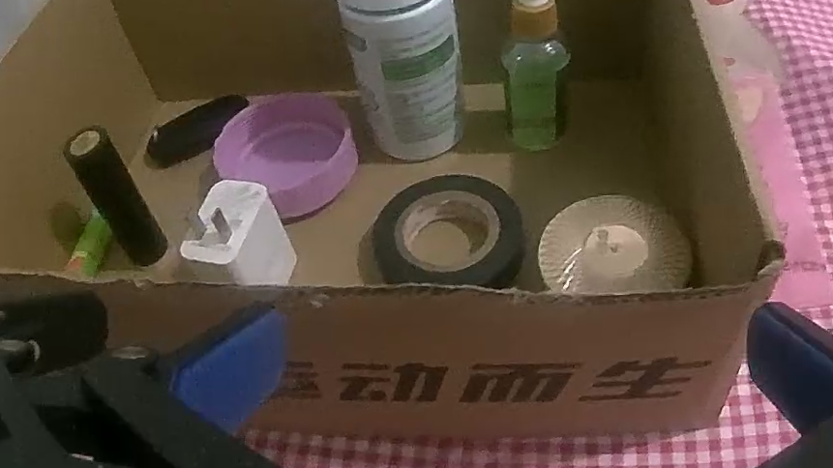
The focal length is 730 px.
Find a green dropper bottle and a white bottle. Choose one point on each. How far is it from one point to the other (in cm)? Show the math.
Green dropper bottle: pixel (534, 78), depth ≈ 33.2 cm
White bottle: pixel (399, 49), depth ≈ 31.1 cm
Difference across the image ≈ 6.0 cm
Depth difference = 33.2 - 31.1 = 2.1 cm
Straight-line distance = sqrt(difference across the image^2 + depth difference^2) = sqrt(6.0^2 + 2.1^2) = 6.4 cm
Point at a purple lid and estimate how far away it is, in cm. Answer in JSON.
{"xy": [288, 155], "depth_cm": 36.1}
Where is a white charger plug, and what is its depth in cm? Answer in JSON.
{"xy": [238, 238], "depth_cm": 26.9}
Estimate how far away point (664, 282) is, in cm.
25.0
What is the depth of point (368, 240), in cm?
32.5
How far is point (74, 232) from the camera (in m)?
0.32
